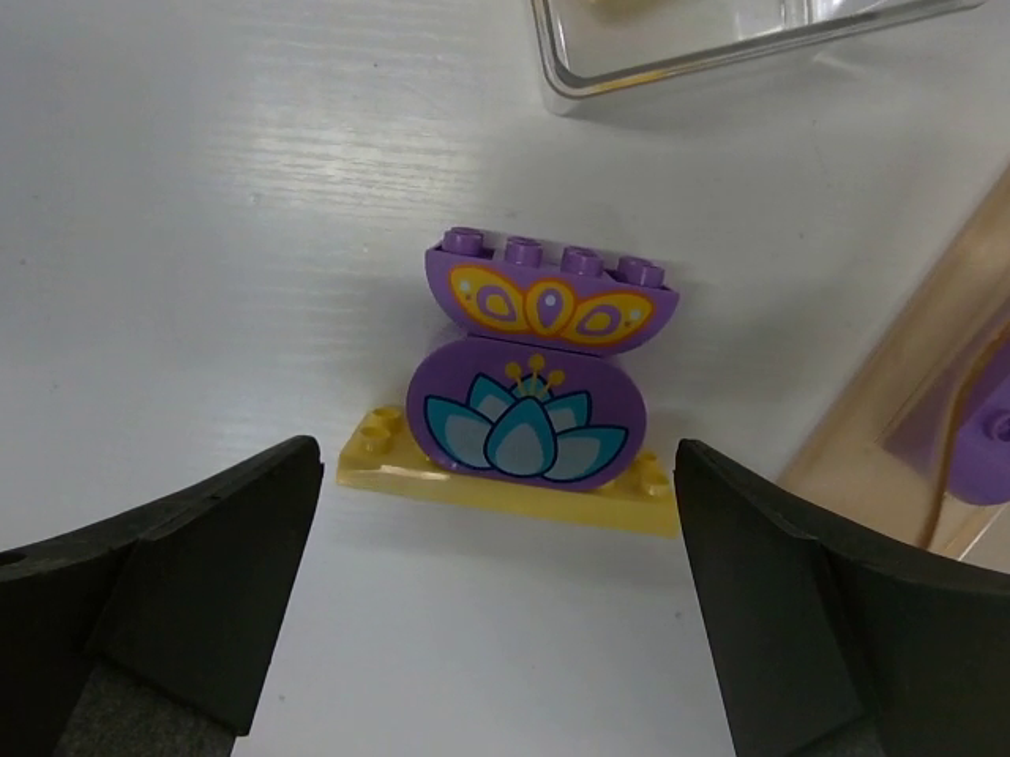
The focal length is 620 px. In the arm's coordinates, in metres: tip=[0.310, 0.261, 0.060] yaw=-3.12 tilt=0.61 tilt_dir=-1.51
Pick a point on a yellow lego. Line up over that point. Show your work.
Yellow lego: pixel (384, 461)
Where the gripper would land: (498, 433)
Offset right in the image ≈ -0.031 m
Offset up in the image ≈ -0.009 m
Image right, in the arm's axes = (cos(yaw), sin(yaw)) = (cos(-3.12), sin(-3.12)) = (-1.000, -0.022)
Image up, in the arm's axes = (-sin(yaw), cos(yaw)) = (0.022, -1.000)
Move = offset right × image right + offset up × image up = -0.031 × (-1.000, -0.022) + (-0.009) × (0.022, -1.000) = (0.031, 0.010) m
Target = tip + move = (0.310, 0.261) + (0.031, 0.010) = (0.341, 0.271) m
Distance to move = √(0.031² + 0.010²) = 0.033 m
Lined up to begin with (within 0.02 m)? 0.033 ≥ 0.02, so no
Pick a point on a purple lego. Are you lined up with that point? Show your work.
Purple lego: pixel (980, 466)
Where the gripper would land: (498, 433)
Offset right in the image ≈ 0.138 m
Offset up in the image ≈ -0.015 m
Image right, in the arm's axes = (cos(yaw), sin(yaw)) = (cos(-3.12), sin(-3.12)) = (-1.000, -0.022)
Image up, in the arm's axes = (-sin(yaw), cos(yaw)) = (0.022, -1.000)
Move = offset right × image right + offset up × image up = 0.138 × (-1.000, -0.022) + (-0.015) × (0.022, -1.000) = (-0.138, 0.012) m
Target = tip + move = (0.310, 0.261) + (-0.138, 0.012) = (0.172, 0.273) m
Distance to move = √((-0.138)² + 0.012²) = 0.139 m
Lined up (within 0.02 m)? 0.139 ≥ 0.02, so no
